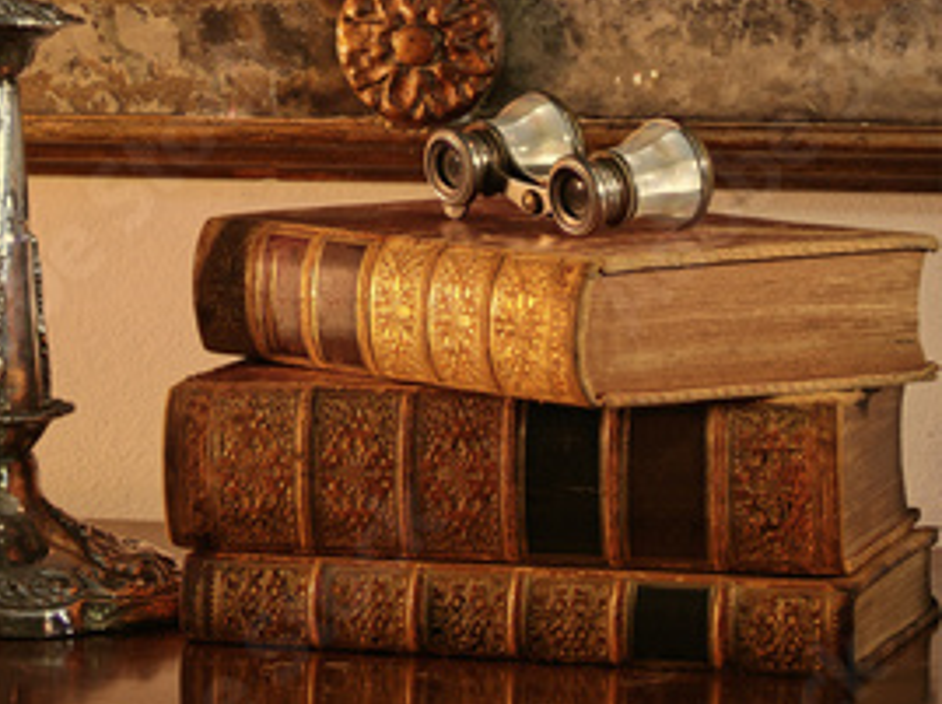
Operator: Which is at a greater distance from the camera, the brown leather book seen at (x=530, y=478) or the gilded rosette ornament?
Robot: The gilded rosette ornament
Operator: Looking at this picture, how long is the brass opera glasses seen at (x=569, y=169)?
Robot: Approximately 9.5cm
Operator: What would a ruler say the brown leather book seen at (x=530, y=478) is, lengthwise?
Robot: Approximately 23.4cm
